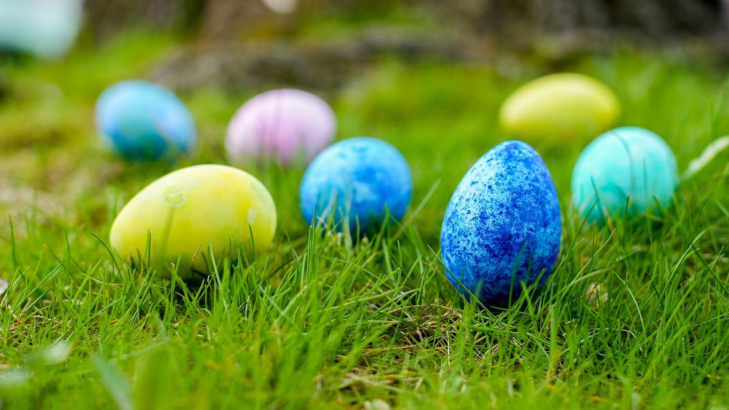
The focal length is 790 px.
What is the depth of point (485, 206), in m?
0.265
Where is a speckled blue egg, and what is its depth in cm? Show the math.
Position in the image: (501, 226)
Edges: (483, 301), (522, 142)
Size in pixels = √((522 − 483)² + (301 − 142)²) = 164 px
Physical size ≈ 5.5 cm
Distance from the camera = focal length × physical size / size in pixels = 790 × 5.5 / 164 = 26.5 cm
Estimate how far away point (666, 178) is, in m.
0.324
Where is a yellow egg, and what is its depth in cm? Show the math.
Position in the image: (194, 219)
Edges: (111, 238), (274, 203)
Size in pixels = √((274 − 111)² + (238 − 203)²) = 167 px
Physical size ≈ 5.8 cm
Distance from the camera = focal length × physical size / size in pixels = 790 × 5.8 / 167 = 27.4 cm
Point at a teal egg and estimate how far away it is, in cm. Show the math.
Position in the image: (624, 174)
Edges: (572, 195), (673, 155)
Size in pixels = √((673 − 572)² + (195 − 155)²) = 109 px
Physical size ≈ 4.5 cm
Distance from the camera = focal length × physical size / size in pixels = 790 × 4.5 / 109 = 32.6 cm
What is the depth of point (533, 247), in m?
0.262
